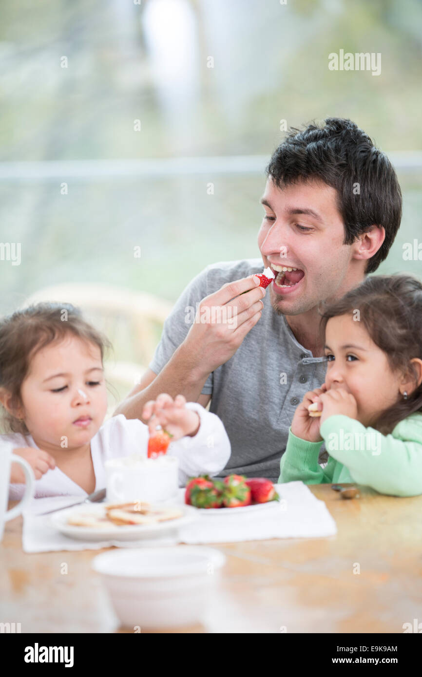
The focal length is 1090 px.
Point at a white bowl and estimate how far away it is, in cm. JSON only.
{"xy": [160, 583], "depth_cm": 116.8}
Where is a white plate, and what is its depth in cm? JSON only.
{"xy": [116, 529], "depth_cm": 136.1}
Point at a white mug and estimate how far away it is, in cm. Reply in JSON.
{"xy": [142, 479], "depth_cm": 147.5}
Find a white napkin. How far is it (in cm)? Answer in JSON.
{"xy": [201, 530], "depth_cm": 142.3}
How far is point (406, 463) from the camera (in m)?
1.60
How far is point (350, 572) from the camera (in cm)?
131.5
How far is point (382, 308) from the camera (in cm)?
180.6
